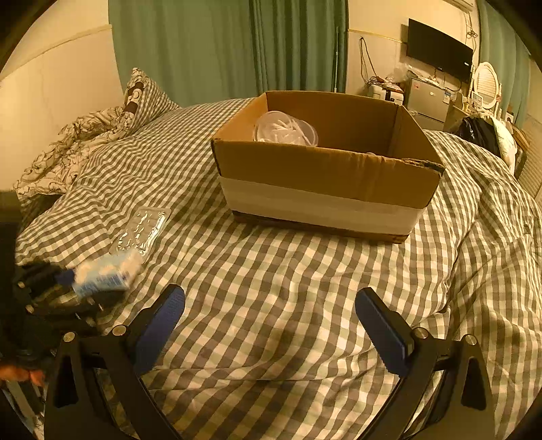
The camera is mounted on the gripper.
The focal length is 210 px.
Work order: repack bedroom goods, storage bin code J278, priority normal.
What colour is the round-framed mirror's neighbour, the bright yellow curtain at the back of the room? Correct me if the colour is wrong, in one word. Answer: Green
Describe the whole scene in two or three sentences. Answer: A bed with a checked cover fills most of the view, with an open cardboard box on it holding something clear and rounded. Dark gripper parts reach in from the lower edge, and a black gripper at the left is by a pale, blurry packet. Behind the bed are curtains, a dark screen and a small round mirror.
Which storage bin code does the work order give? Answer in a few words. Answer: Bin code J278
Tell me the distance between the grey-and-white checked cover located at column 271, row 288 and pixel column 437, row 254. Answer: 19.9 centimeters
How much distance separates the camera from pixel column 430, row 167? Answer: 12.9 centimeters
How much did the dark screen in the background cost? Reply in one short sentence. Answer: The photo can't tell me its price.
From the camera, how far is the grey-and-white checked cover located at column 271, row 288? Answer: 18.2 centimeters
